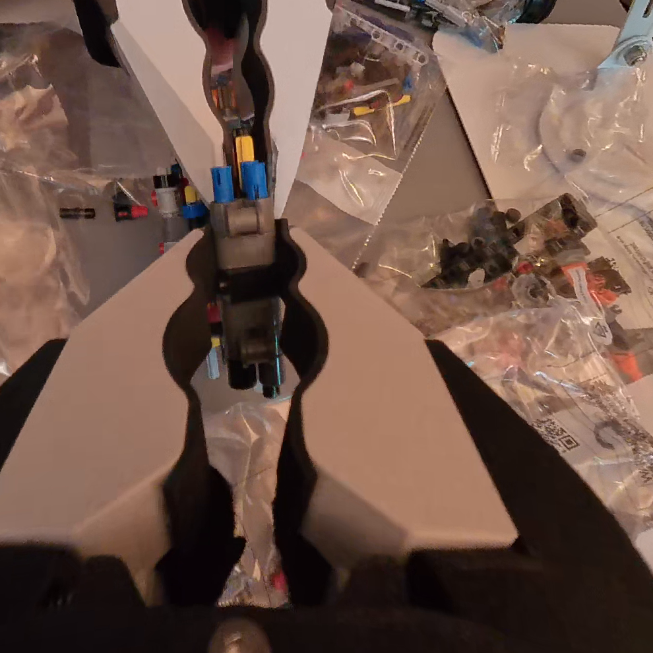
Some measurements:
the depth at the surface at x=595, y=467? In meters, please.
0.234
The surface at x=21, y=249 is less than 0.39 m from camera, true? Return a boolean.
True
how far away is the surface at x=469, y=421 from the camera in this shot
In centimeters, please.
8.4
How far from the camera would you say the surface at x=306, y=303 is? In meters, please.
0.103
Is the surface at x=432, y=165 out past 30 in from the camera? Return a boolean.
False
